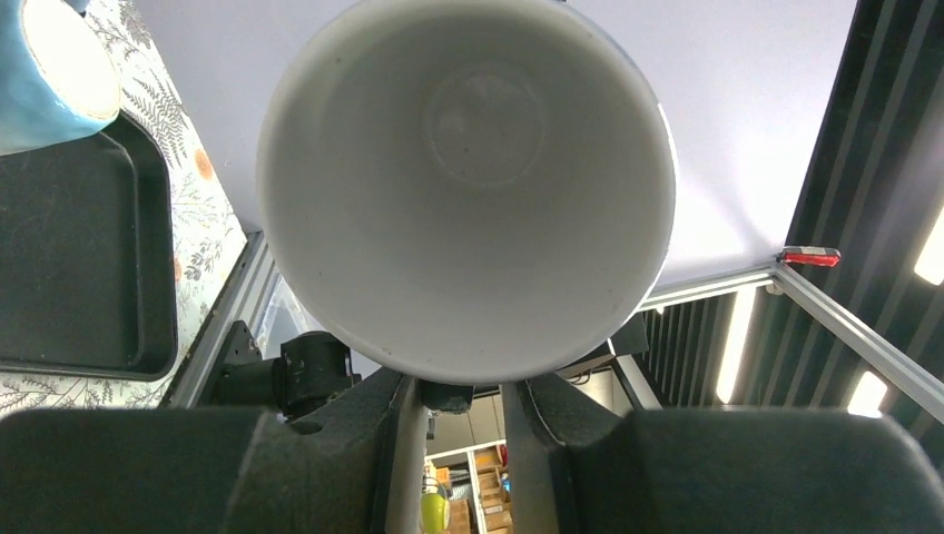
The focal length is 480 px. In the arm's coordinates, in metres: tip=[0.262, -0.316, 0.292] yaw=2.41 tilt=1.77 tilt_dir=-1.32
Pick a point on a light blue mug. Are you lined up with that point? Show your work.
Light blue mug: pixel (45, 66)
Where the gripper would land if lowered vertically: left of the image
Error right in the image ≈ -0.193 m (measured parallel to the ground, though from here the point appears right of the landing spot)
Error up in the image ≈ 0.090 m
Image right, in the arm's axes = (cos(yaw), sin(yaw)) = (cos(2.41), sin(2.41)) = (-0.744, 0.668)
Image up, in the arm's axes = (-sin(yaw), cos(yaw)) = (-0.668, -0.744)
Move = error right × image right + error up × image up = -0.193 × (-0.744, 0.668) + 0.090 × (-0.668, -0.744) = (0.083, -0.196) m
New position = tip + move = (0.262, -0.316) + (0.083, -0.196) = (0.345, -0.512) m
Distance to move = √(0.083² + (-0.196)²) = 0.213 m
Lined up (within 0.02 m)? 0.213 ≥ 0.02, so no
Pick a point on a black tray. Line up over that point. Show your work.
Black tray: pixel (79, 256)
Where the gripper would land if lowered vertically: left of the image
Error right in the image ≈ -0.129 m (measured parallel to the ground, though from here the point appears right of the landing spot)
Error up in the image ≈ 0.215 m
Image right, in the arm's axes = (cos(yaw), sin(yaw)) = (cos(2.41), sin(2.41)) = (-0.744, 0.668)
Image up, in the arm's axes = (-sin(yaw), cos(yaw)) = (-0.668, -0.744)
Move = error right × image right + error up × image up = -0.129 × (-0.744, 0.668) + 0.215 × (-0.668, -0.744) = (-0.048, -0.246) m
New position = tip + move = (0.262, -0.316) + (-0.048, -0.246) = (0.214, -0.562) m
Distance to move = √((-0.048)² + (-0.246)²) = 0.251 m
Lined up before the move (within 0.02 m)? 0.251 ≥ 0.02, so no
